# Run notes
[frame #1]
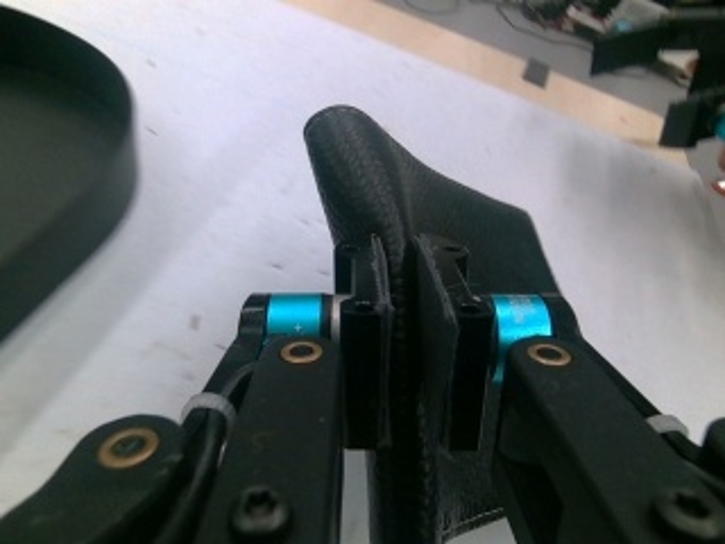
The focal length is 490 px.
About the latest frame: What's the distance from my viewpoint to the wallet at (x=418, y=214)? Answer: 15 cm
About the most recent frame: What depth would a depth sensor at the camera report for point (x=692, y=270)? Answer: 26 cm
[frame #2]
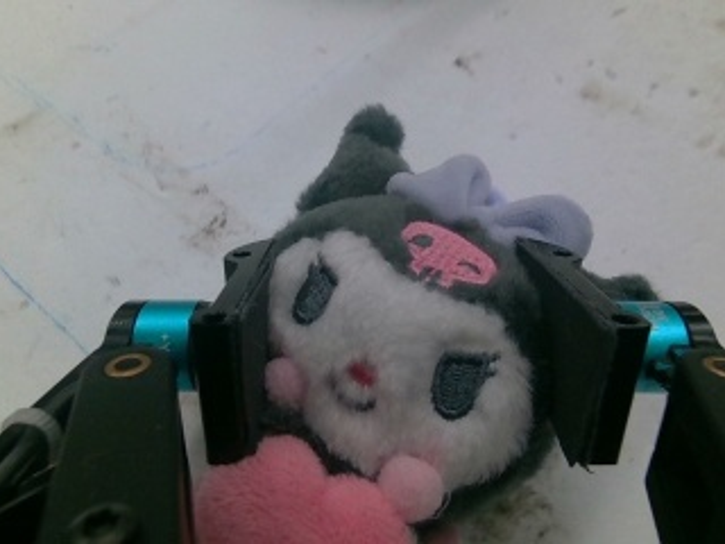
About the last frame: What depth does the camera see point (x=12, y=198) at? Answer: 17 cm
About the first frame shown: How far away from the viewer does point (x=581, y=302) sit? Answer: 23 cm
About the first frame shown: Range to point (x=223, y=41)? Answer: 29 cm
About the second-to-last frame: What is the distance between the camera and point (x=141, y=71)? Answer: 25 cm
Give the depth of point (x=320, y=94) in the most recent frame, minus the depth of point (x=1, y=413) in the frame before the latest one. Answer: 5 cm
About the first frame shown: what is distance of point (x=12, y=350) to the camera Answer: 15 cm
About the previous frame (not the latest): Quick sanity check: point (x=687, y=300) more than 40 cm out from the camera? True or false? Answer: false
